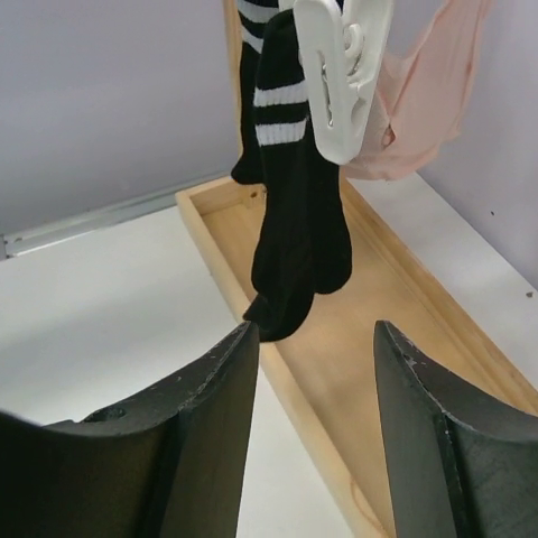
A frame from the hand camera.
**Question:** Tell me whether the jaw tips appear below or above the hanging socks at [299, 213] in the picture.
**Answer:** In the picture, the jaw tips are below the hanging socks at [299, 213].

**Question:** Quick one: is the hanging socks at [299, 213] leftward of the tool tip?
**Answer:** Yes.

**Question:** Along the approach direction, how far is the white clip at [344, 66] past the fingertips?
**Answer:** Looks like 51 mm.

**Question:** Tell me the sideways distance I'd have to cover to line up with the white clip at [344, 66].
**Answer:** Close to 9 mm to the right.

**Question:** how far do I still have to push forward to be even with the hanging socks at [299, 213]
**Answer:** 89 mm in the pointing direction.

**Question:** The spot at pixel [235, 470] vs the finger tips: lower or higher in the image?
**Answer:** The spot at pixel [235, 470] is lower in the image.

